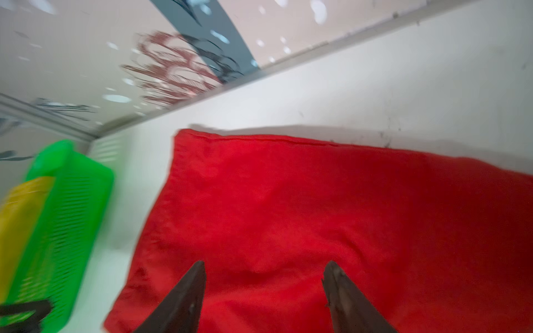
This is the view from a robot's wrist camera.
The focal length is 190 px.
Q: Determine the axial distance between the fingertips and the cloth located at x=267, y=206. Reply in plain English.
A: The fingertips would draw even with the cloth located at x=267, y=206 after a forward move of 10.8 cm.
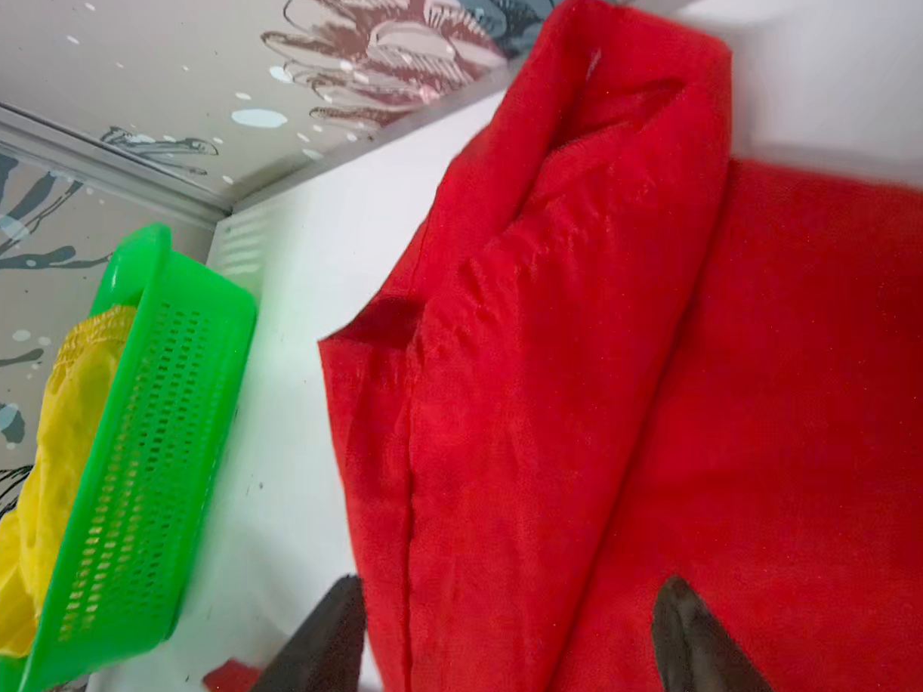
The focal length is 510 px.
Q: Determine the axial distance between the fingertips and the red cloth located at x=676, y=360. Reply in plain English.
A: The fingertips would draw even with the red cloth located at x=676, y=360 after a forward move of 9.4 cm.
